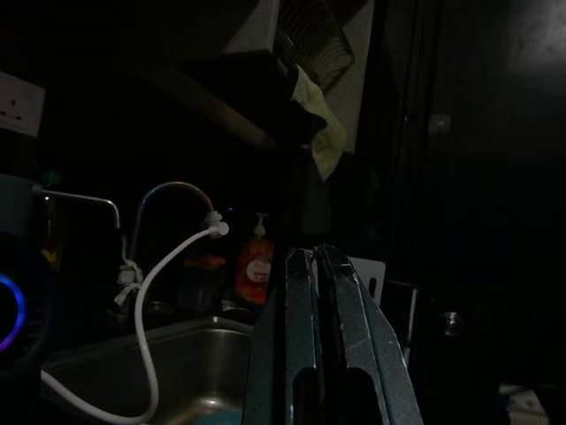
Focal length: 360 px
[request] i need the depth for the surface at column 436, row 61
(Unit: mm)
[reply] 971
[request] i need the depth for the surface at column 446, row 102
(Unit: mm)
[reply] 958
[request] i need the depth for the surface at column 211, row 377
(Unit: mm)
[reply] 806
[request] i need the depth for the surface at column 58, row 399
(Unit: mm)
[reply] 500
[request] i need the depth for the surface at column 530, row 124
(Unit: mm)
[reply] 886
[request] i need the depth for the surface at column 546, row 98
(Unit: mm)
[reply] 878
